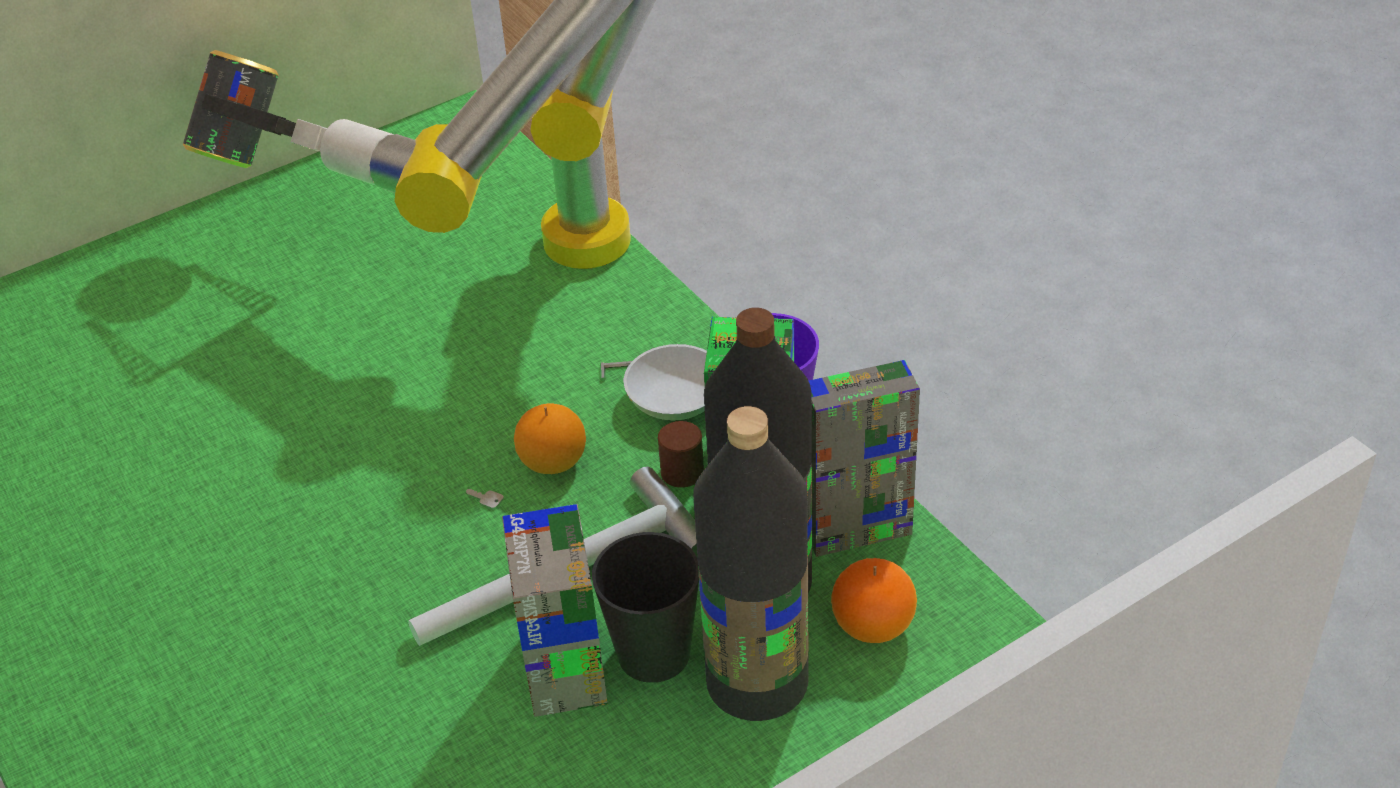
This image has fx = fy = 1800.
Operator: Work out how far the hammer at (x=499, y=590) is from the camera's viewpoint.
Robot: ~1.60 metres.
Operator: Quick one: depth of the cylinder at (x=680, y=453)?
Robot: ~1.68 metres.
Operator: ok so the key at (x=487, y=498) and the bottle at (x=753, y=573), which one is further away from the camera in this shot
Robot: The key.
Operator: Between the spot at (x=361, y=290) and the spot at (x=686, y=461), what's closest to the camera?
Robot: The spot at (x=686, y=461).
